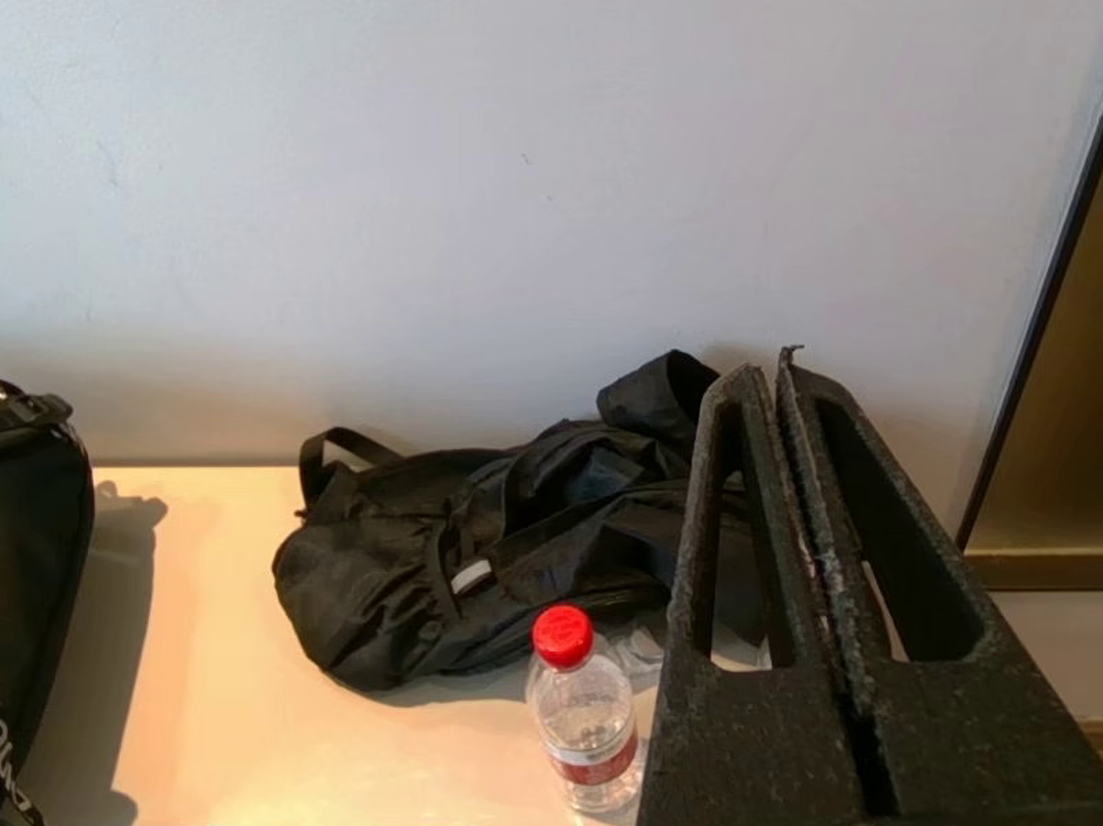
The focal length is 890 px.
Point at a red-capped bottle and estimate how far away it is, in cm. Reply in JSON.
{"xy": [585, 709], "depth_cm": 49.8}
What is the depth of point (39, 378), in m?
0.774
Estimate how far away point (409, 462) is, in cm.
74.2
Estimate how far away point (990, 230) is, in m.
0.622
